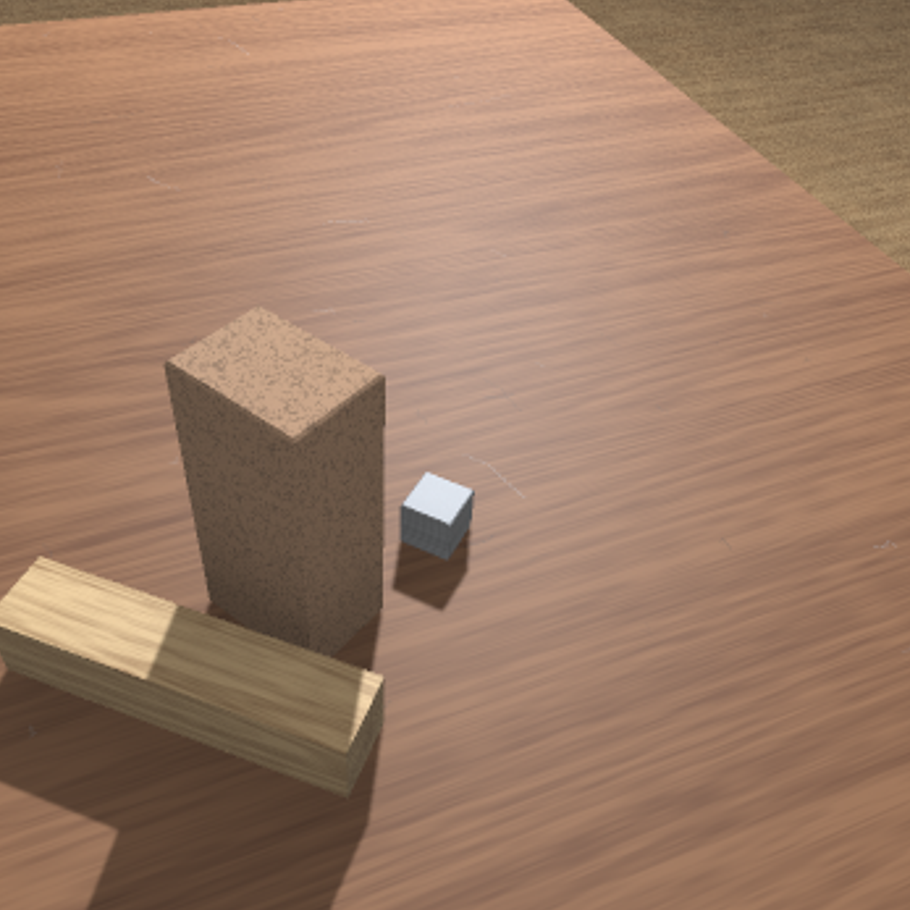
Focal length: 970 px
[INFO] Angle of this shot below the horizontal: 44°
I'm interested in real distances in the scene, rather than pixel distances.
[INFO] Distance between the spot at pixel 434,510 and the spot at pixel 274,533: 7.2 cm
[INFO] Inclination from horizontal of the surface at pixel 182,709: 90°
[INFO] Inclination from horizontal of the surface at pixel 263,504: 90°
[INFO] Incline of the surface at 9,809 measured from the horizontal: 0°
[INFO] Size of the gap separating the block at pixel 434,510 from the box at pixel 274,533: 2.4 cm
